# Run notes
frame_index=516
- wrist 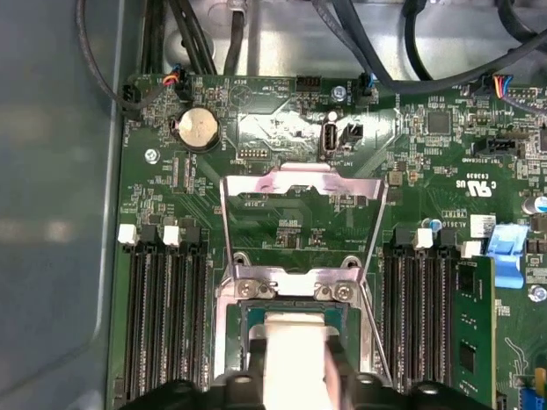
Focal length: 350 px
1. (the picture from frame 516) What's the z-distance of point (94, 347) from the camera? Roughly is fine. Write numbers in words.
one hundred sixty millimetres
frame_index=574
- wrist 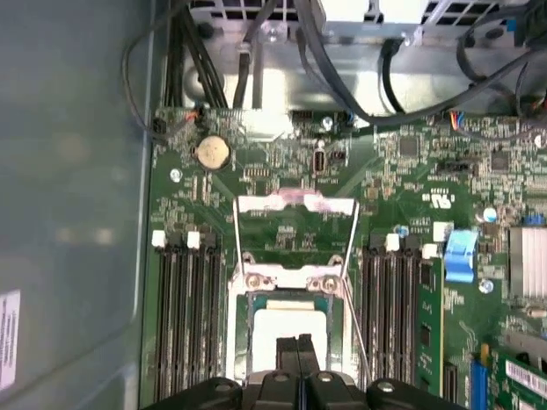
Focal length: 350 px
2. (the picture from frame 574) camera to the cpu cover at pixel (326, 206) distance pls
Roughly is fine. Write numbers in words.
two hundred seventeen millimetres
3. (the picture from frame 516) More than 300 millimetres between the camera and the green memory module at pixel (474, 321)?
nope
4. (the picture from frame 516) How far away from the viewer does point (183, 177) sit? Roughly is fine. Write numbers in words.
one hundred seventy-seven millimetres
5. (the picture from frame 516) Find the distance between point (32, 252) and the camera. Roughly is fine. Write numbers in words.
one hundred nineteen millimetres
